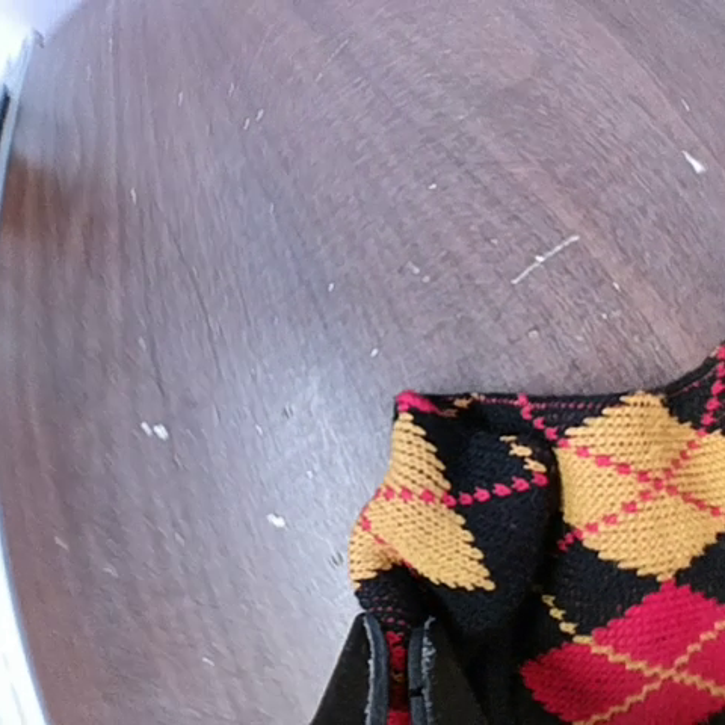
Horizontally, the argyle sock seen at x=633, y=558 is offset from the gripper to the right.
